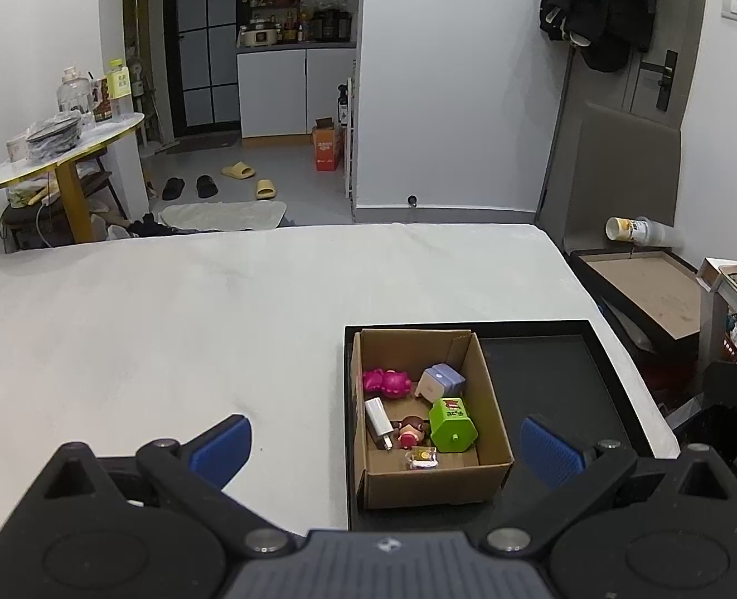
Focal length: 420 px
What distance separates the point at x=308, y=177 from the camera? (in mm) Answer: 2372 millimetres
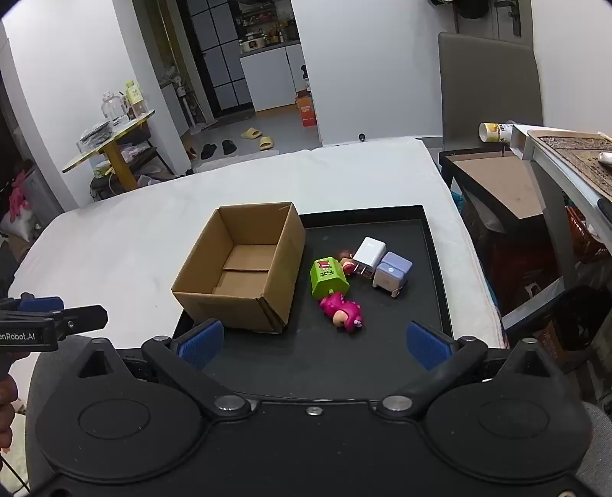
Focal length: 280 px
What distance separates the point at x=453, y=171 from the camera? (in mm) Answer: 651 millimetres
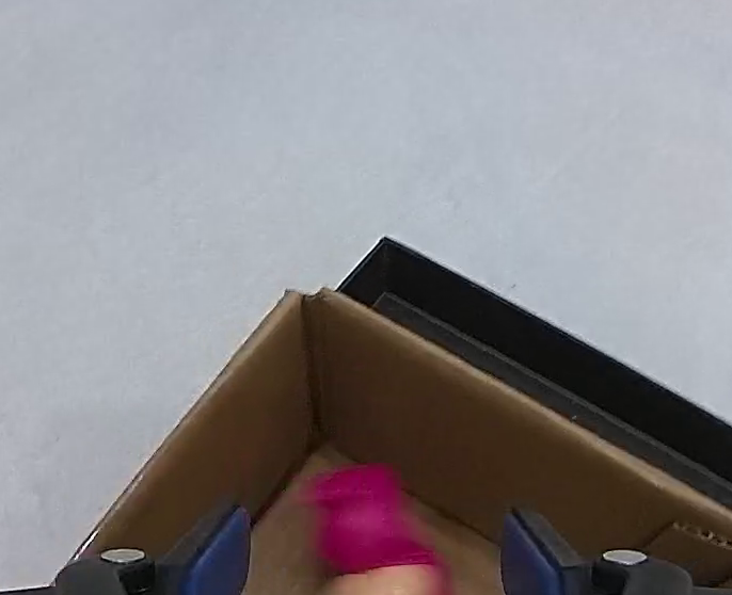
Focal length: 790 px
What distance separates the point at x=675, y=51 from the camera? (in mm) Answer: 472 millimetres
